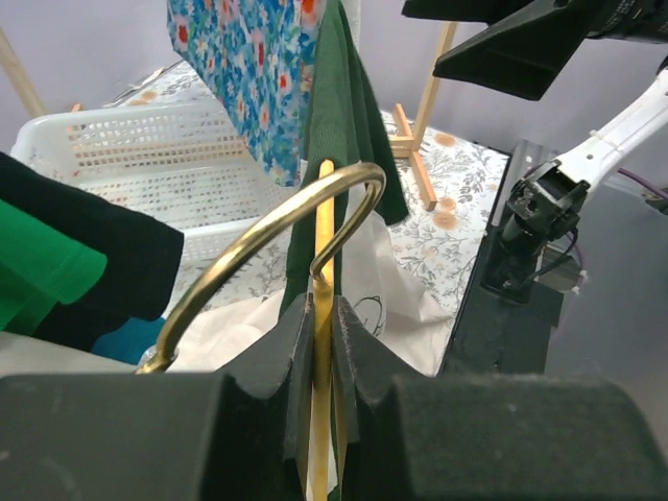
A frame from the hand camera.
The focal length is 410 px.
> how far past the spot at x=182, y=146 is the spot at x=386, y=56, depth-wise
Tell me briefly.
It's 0.143 meters farther away.
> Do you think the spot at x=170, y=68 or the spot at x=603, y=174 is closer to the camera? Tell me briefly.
Closer: the spot at x=603, y=174
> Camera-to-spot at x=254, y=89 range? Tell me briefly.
It's about 0.505 meters away.
